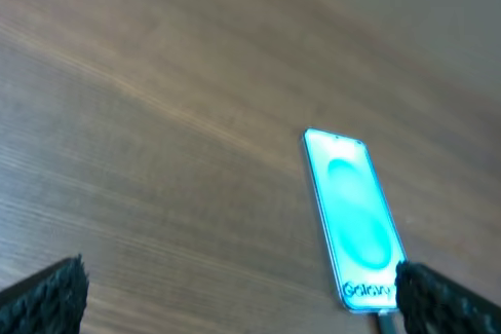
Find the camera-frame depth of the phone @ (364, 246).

24 centimetres

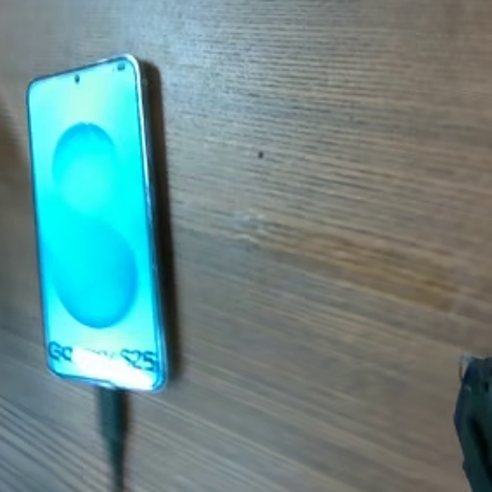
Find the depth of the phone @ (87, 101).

25 centimetres

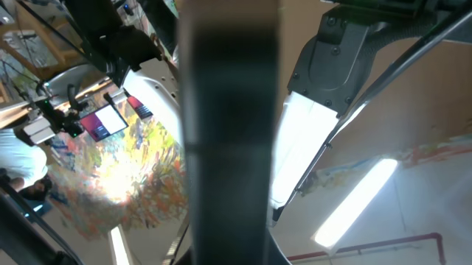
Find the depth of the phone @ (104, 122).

226 centimetres

